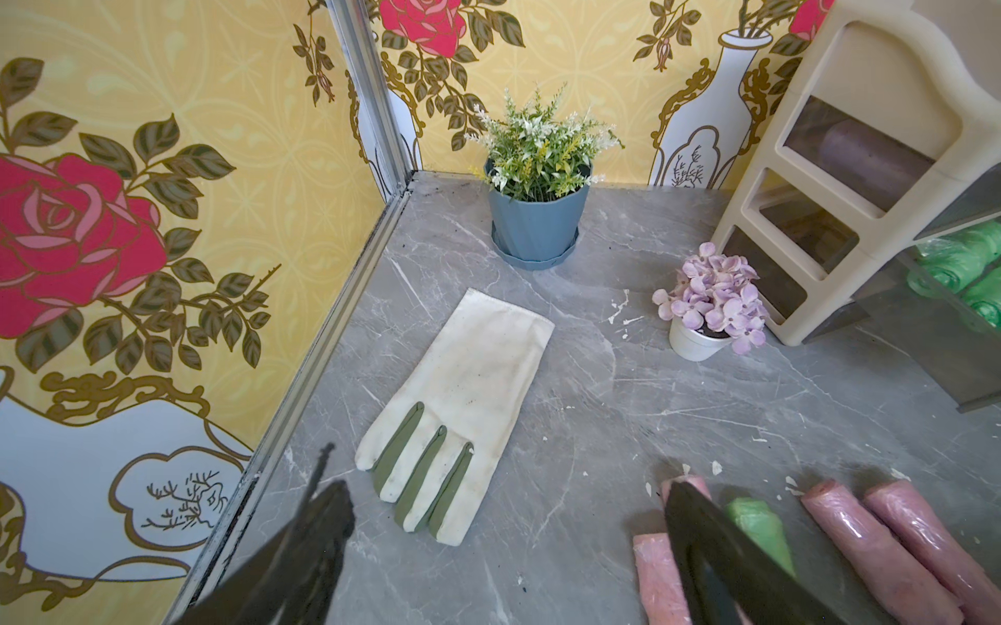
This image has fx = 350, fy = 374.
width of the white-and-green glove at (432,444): 0.134 meters
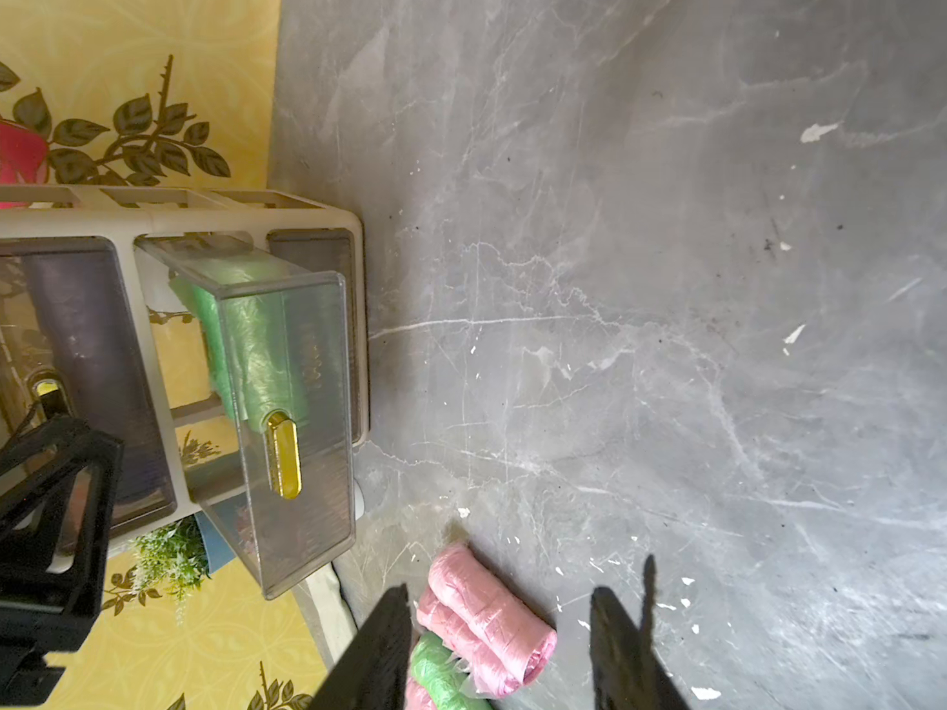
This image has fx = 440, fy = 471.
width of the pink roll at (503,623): 0.037 meters
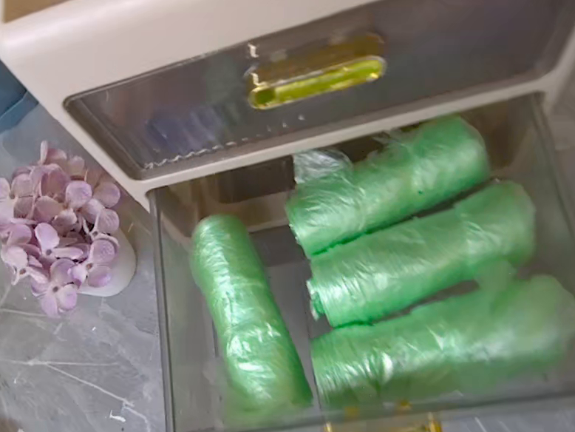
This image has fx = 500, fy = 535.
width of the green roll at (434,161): 0.034 meters
